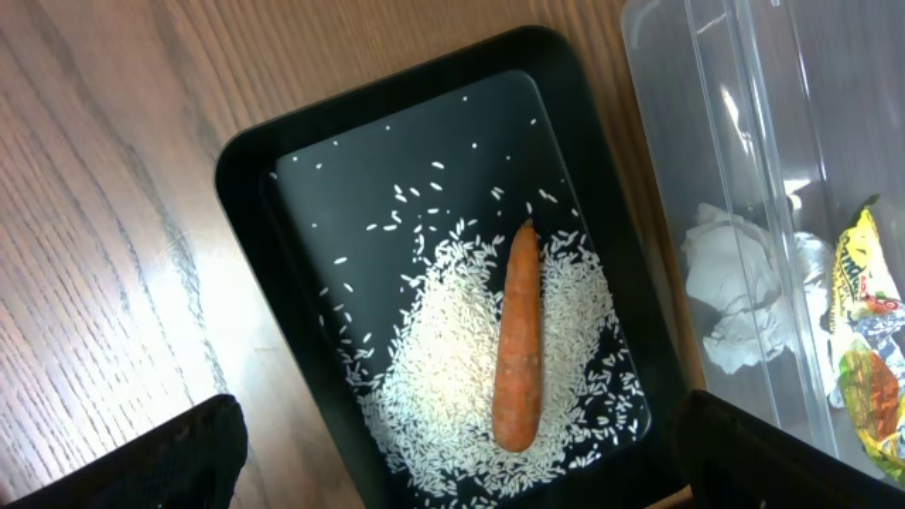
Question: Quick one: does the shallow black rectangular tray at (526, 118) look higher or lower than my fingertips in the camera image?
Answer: The shallow black rectangular tray at (526, 118) is higher in the camera image.

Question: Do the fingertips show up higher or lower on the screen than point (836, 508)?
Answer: The fingertips are higher in the photo.

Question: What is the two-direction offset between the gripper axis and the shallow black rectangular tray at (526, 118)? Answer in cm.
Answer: Go 4.1 cm right and 2.7 cm up.

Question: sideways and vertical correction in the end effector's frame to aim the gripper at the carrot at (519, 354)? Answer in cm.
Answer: The gripper should go 3.6 cm right and 9.0 cm down.

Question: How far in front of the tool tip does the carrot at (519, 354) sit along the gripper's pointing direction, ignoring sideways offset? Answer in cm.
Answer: The carrot at (519, 354): 13.5 cm.

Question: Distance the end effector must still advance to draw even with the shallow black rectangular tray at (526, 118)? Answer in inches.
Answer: 8.0 in from the fingertips.

